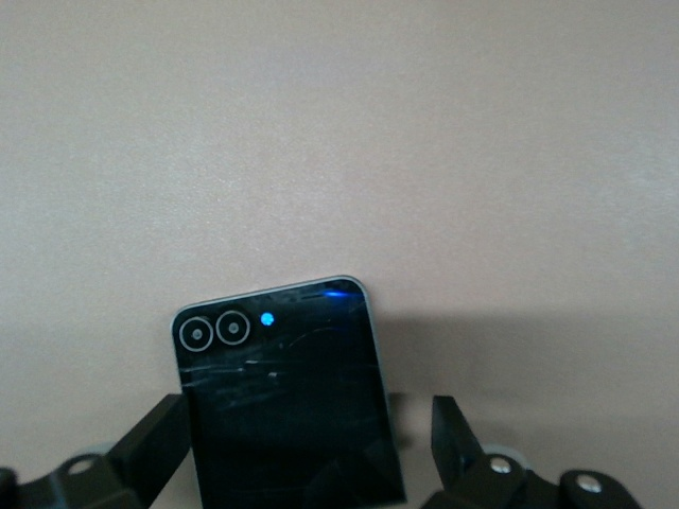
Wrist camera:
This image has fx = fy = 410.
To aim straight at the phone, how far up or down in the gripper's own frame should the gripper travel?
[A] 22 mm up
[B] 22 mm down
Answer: [A]
